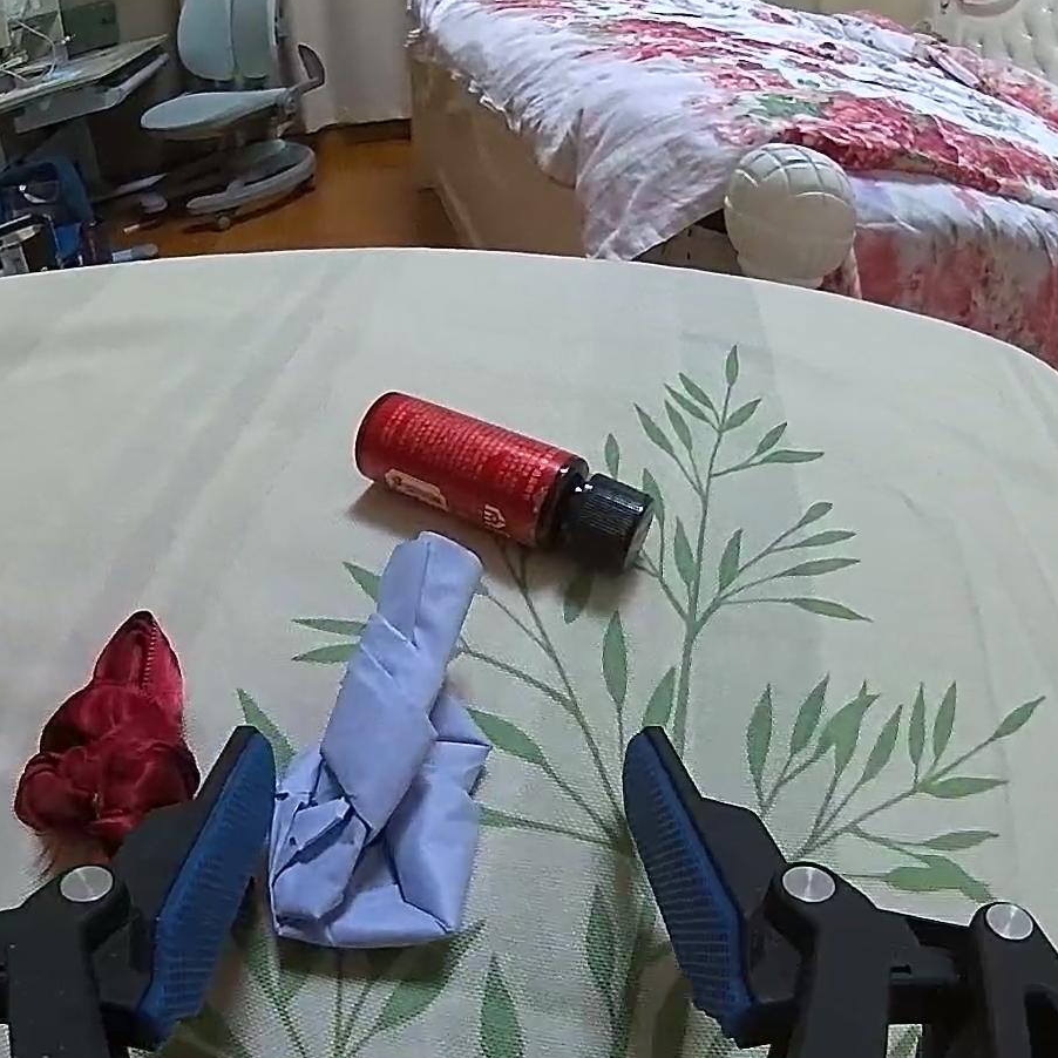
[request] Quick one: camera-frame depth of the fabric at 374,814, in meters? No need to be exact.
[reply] 0.11m.
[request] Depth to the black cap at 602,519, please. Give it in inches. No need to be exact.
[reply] 6in.
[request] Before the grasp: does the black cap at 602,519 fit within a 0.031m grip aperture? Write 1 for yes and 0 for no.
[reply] 1
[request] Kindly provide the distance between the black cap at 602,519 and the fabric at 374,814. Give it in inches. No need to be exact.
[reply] 3in.
